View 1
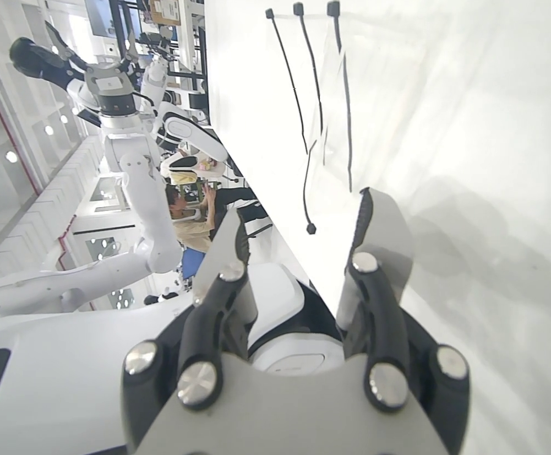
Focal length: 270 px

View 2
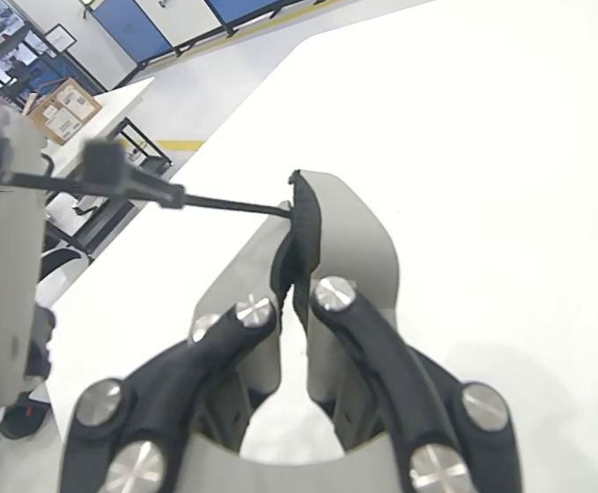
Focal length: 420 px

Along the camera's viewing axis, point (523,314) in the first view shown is 82mm out.
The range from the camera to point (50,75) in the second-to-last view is 1434mm.
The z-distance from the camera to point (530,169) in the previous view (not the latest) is 73mm.
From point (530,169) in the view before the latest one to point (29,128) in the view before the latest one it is 7200mm.
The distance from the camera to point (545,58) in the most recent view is 280mm.
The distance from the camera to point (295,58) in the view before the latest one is 211mm.
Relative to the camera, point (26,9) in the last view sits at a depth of 3965mm.
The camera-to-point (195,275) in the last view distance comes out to 376mm.
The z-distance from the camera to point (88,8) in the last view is 4269mm.
